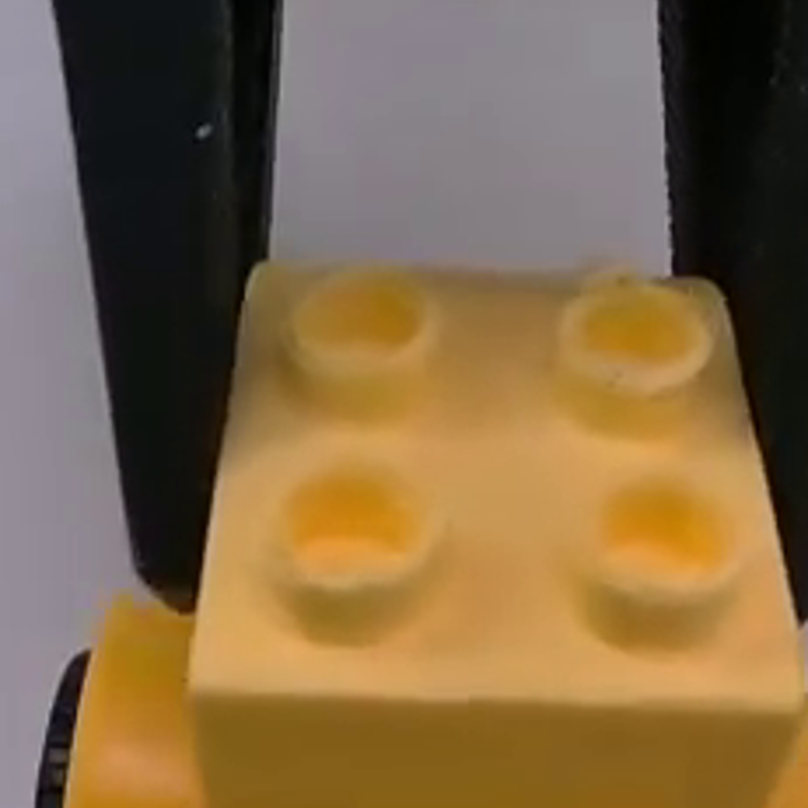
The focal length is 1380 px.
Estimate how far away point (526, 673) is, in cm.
7.1
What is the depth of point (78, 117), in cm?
7.4
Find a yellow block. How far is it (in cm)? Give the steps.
Position in the image: (501, 641)
Edge pixels: (204, 566), (784, 585)
Apparent span = sqrt((784 - 204)**2 + (585 - 566)**2) = 580 px
True span ~ 3.2 cm
Distance = focal length * true span / apparent span = 1380 * 3.2 / 580 = 7.6 cm
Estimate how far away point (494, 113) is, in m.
0.210
